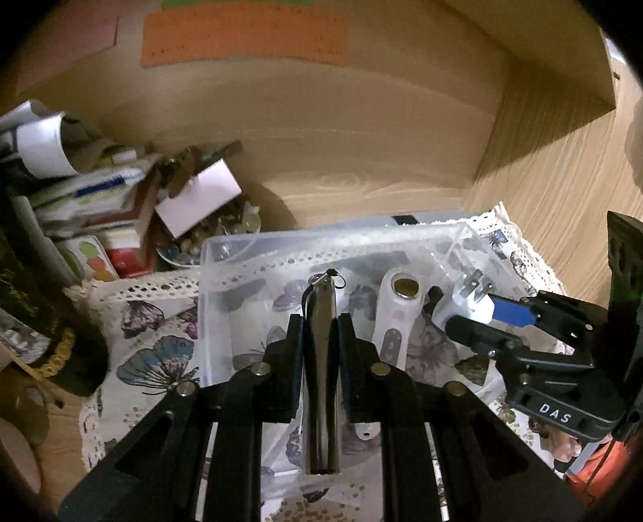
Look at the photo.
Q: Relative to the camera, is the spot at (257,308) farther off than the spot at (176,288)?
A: yes
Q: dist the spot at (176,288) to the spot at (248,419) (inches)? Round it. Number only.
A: 6
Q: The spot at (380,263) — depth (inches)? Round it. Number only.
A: 11
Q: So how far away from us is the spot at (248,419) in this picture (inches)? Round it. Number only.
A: 2
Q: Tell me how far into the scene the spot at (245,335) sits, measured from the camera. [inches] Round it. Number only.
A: 8
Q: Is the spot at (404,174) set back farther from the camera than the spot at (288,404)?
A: yes
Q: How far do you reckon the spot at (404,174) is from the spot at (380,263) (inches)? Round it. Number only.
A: 6
